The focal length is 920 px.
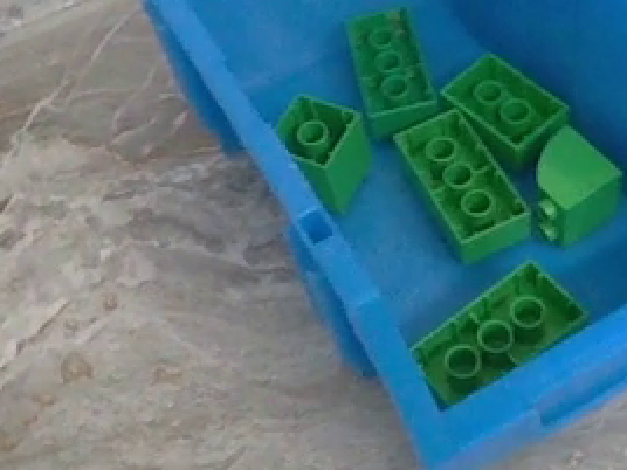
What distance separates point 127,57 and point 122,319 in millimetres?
164

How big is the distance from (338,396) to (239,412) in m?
0.041

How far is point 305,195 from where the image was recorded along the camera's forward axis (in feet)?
0.988

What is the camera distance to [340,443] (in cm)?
37.3

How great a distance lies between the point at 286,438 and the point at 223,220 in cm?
11.1

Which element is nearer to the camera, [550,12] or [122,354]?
[550,12]

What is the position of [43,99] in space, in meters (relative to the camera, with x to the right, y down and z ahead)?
(-0.152, -0.076, 0.502)

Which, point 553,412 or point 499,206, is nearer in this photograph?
point 553,412

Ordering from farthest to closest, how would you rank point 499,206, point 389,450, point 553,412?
point 499,206
point 389,450
point 553,412

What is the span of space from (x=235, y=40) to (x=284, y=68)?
0.108ft

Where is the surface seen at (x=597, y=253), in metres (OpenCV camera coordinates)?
(0.117, 0.007, 0.390)

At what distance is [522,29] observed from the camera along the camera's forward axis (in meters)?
0.412

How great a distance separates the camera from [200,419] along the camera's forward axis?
389 mm

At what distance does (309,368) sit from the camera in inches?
15.43

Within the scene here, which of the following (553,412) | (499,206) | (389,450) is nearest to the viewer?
(553,412)

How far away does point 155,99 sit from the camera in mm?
486

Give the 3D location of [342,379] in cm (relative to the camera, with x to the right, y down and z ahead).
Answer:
(1.1, 5.9, 38.6)

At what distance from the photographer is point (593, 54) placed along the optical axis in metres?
0.367

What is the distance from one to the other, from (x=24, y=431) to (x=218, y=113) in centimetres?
16.5

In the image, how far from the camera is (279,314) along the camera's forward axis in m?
0.407

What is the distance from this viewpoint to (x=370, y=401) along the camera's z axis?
0.380m

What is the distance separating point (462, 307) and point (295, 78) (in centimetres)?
14.8
